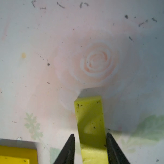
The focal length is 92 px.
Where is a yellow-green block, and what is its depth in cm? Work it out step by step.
Location: (89, 113)
Edges: (78, 132), (105, 129)
Apparent size = sqrt((105 - 78)**2 + (132 - 129)**2) = 27 px
Actual size ~ 2.5 cm
Distance from the camera = focal length * actual size / apparent size = 92 * 2.5 / 27 = 8.5 cm
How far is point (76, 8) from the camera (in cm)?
9.8
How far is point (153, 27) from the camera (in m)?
0.091
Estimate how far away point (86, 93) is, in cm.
10.7
